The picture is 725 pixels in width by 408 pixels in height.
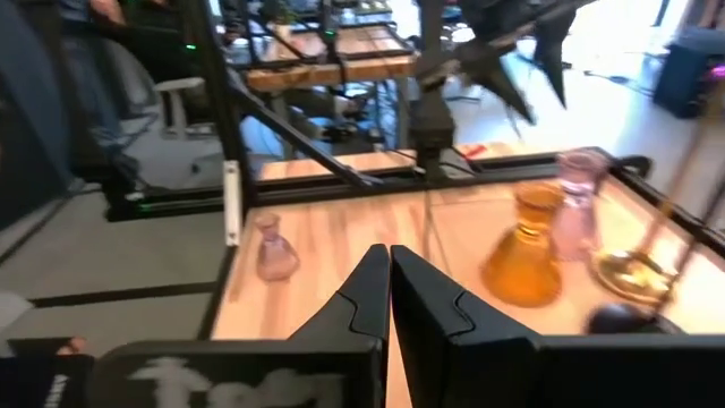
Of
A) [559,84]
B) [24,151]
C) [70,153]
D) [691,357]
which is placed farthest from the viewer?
[24,151]

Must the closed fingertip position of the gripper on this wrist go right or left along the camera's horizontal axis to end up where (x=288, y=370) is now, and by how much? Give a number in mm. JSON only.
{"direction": "left", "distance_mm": 17}

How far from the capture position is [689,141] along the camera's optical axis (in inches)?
99.74

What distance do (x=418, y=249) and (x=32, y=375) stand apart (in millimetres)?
753

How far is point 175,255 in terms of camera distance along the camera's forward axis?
1.893m

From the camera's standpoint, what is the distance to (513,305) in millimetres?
317

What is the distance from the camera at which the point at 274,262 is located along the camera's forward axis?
55.7 centimetres

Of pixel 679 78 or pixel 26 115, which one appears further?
pixel 679 78

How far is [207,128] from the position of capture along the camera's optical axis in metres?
2.172

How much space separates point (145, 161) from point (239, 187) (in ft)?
8.640

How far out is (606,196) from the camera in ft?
2.210

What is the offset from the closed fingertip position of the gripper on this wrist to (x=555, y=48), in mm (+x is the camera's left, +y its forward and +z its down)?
(-149, 190, -144)

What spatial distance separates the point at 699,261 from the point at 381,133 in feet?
6.546

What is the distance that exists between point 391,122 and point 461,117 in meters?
1.041

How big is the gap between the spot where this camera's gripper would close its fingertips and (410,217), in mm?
562

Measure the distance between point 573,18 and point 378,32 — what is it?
210.5 cm

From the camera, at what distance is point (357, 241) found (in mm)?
618

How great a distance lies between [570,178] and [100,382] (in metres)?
0.367

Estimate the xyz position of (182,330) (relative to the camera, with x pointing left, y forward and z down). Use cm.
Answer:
(72.2, 148.8, 52.4)

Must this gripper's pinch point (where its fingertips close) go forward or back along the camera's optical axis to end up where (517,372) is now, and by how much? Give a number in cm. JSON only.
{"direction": "back", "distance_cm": 6.8}

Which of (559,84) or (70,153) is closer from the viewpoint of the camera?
(559,84)

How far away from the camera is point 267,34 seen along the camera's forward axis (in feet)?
6.611

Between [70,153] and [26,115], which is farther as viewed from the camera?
[26,115]

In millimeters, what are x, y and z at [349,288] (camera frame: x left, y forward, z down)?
(2, 76, 18)

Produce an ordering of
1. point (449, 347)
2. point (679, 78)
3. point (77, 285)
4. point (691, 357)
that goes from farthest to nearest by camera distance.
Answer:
point (679, 78), point (77, 285), point (449, 347), point (691, 357)

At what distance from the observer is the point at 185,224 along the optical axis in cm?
211.3

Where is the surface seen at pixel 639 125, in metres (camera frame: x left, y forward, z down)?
(-2.140, 2.796, -0.583)
